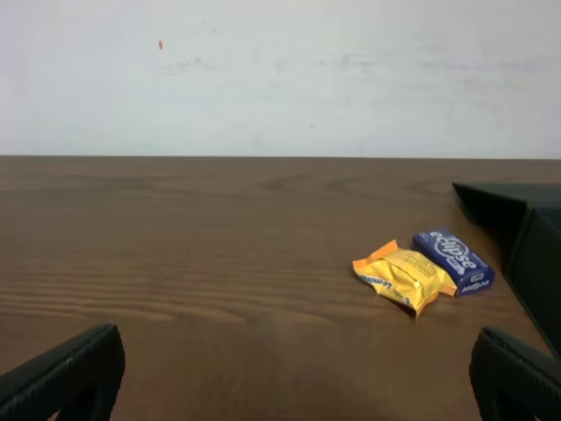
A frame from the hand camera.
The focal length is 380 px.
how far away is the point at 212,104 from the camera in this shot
583 mm
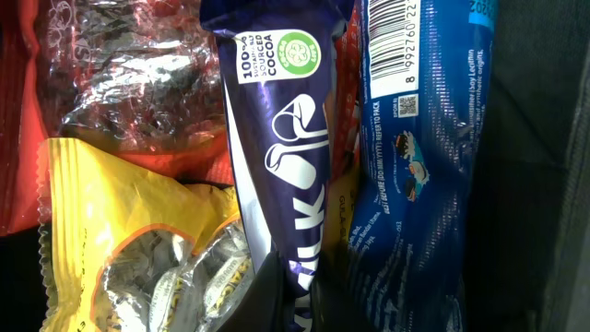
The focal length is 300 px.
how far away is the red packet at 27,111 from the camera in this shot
87 mm
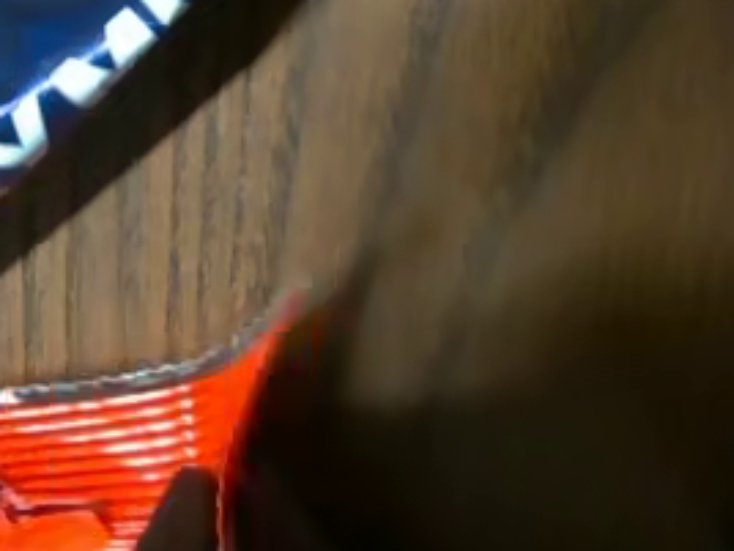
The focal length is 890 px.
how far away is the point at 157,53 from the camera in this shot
100 mm
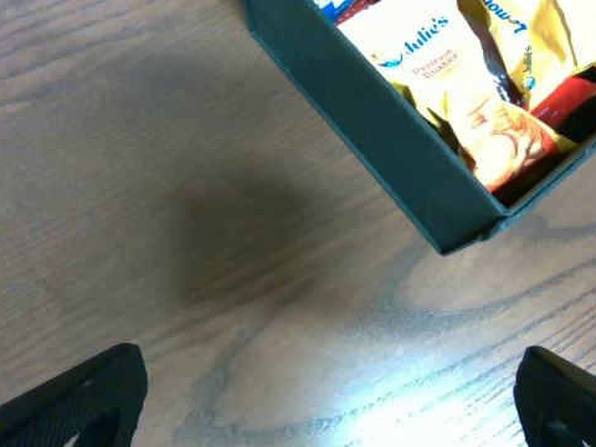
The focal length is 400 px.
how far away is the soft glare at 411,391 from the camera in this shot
204 mm
